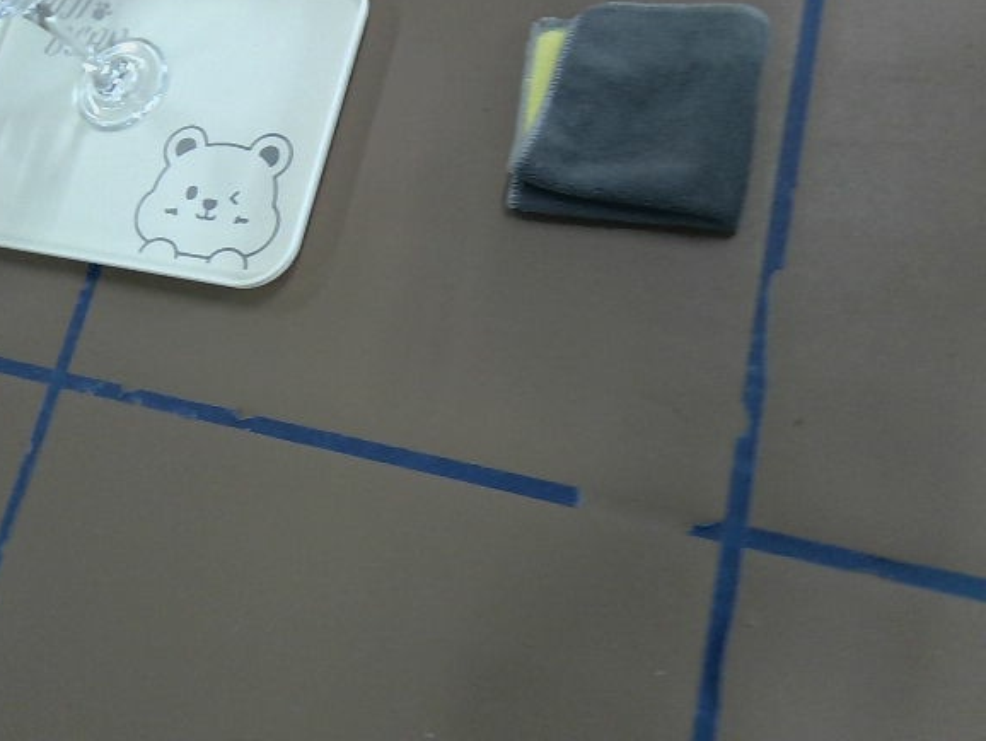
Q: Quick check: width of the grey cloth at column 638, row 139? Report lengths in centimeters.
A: For the grey cloth at column 638, row 139, the width is 10.9 centimeters.
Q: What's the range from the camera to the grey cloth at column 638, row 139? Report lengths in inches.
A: The grey cloth at column 638, row 139 is at a depth of 16.3 inches.
